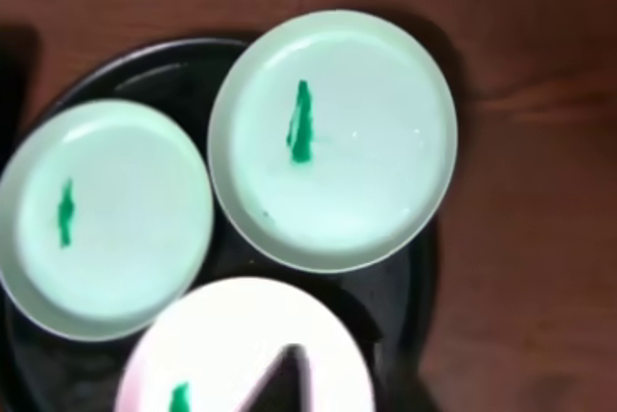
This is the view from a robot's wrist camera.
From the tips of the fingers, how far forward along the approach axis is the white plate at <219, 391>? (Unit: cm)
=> 22.4 cm or so.
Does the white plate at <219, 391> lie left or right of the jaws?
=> Easy: left.
